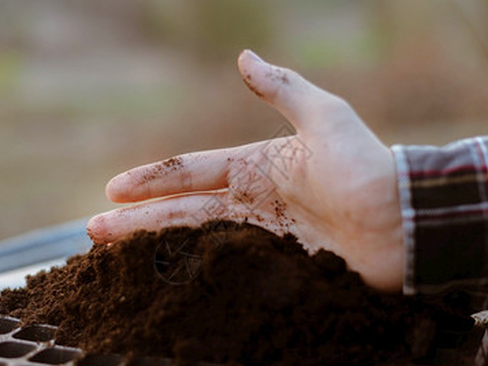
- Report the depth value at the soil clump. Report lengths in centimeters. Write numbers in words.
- Sixty-one centimetres
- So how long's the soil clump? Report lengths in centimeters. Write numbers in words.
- Twenty-nine centimetres
